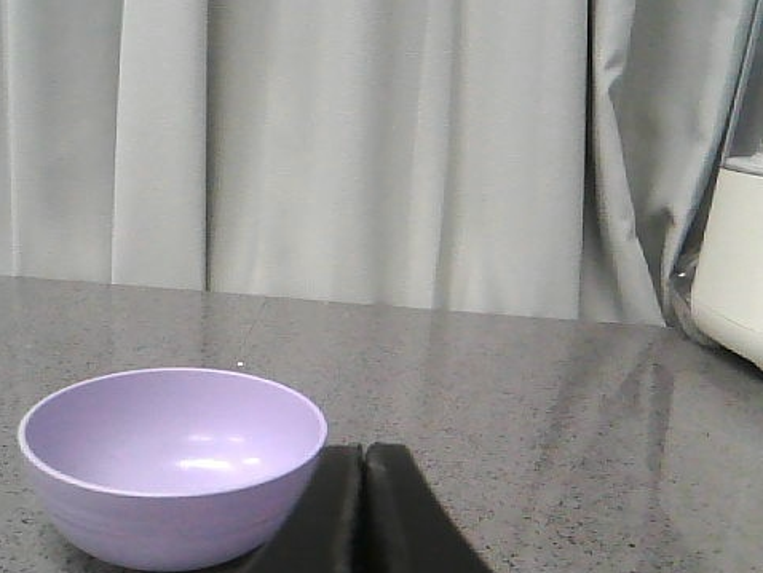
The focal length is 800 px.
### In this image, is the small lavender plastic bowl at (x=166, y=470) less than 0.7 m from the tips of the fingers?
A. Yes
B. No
A

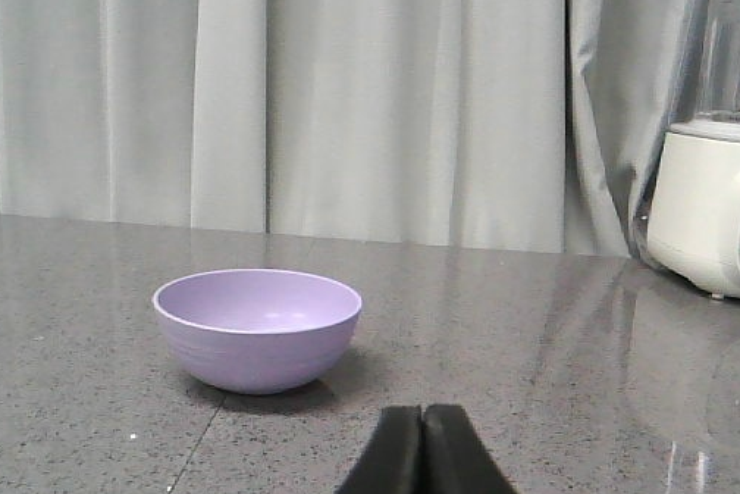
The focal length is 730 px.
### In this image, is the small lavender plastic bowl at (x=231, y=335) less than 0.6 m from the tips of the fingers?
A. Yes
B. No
A

